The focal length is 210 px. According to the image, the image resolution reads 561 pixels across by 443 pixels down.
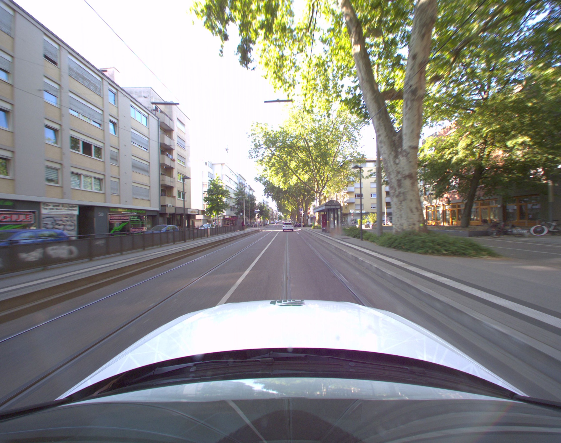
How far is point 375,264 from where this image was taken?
559cm

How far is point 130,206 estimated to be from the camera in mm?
21665

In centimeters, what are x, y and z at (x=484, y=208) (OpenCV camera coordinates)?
(2423, -144, 2545)

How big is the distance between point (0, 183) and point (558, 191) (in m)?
39.4

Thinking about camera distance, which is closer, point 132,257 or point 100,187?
point 132,257

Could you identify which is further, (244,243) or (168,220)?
(168,220)

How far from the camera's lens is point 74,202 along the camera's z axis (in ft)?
52.1

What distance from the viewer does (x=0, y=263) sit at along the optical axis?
5312 millimetres

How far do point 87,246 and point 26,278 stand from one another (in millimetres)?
2774

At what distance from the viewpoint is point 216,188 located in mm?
35823

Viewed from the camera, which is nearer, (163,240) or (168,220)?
(163,240)

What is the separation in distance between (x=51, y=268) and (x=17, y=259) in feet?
2.82

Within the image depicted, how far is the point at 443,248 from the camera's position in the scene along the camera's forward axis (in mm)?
7361

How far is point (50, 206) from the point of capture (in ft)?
47.7

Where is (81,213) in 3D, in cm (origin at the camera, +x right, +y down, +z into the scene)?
(-1719, -59, 1776)

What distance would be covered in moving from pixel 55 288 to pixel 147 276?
2.03 metres

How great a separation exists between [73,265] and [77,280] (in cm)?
282

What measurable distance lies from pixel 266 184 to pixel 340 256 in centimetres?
4862

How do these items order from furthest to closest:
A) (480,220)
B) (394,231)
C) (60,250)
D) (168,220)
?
1. (168,220)
2. (480,220)
3. (394,231)
4. (60,250)

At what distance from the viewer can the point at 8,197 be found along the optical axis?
1213 centimetres

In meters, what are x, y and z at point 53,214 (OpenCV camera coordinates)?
(-16.22, -0.41, 14.72)

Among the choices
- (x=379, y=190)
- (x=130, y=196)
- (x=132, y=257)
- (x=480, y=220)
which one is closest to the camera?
(x=132, y=257)

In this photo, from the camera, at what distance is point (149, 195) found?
24841 mm
